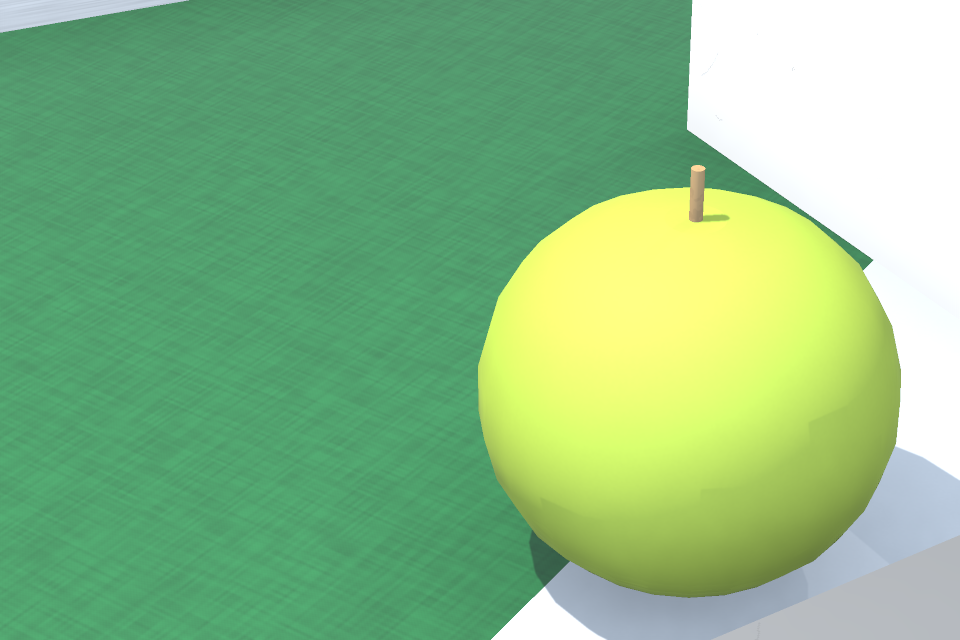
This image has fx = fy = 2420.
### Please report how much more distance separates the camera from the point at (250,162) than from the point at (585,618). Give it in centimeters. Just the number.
16.1

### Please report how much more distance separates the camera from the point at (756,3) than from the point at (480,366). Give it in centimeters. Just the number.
13.5

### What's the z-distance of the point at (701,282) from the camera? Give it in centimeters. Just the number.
41.9

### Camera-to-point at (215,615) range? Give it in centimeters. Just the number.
45.2

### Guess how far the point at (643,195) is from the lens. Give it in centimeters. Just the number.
44.5

